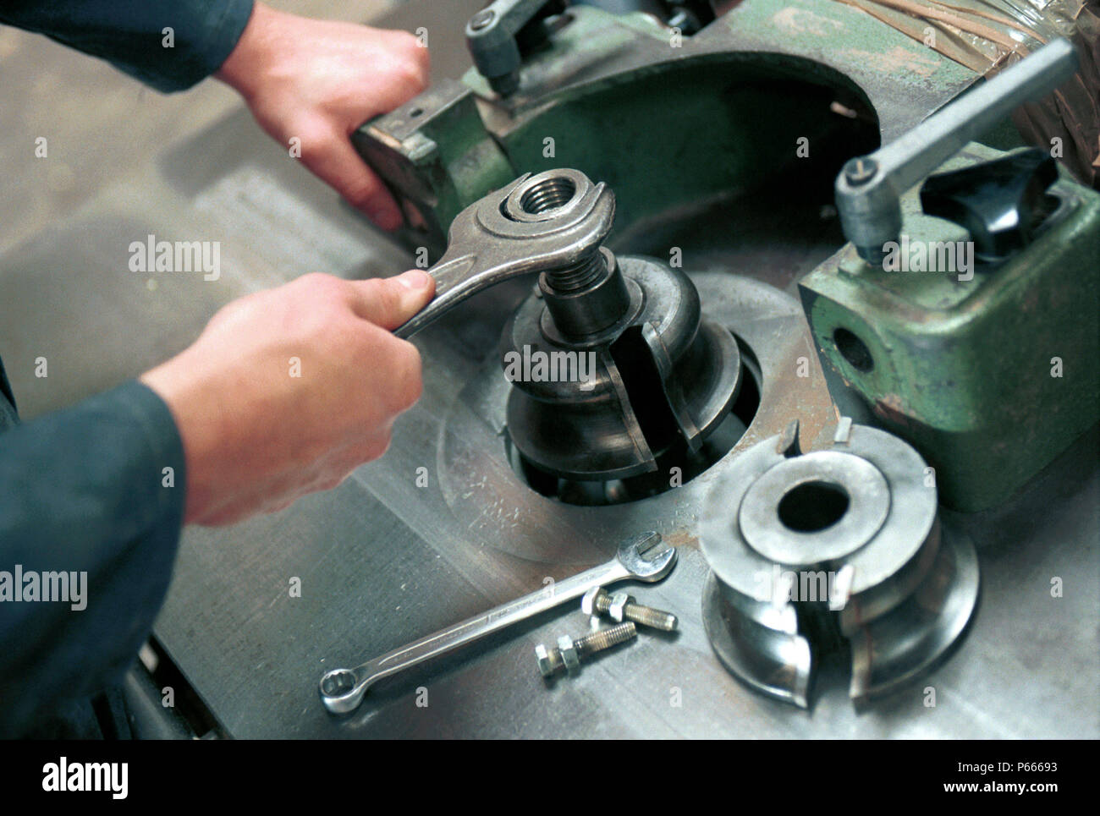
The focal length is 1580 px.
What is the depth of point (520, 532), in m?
0.760
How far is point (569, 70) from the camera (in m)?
0.869
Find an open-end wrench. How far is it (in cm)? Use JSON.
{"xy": [469, 630], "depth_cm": 70.4}
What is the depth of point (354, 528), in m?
0.787
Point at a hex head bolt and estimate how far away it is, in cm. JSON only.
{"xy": [581, 648], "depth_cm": 68.6}
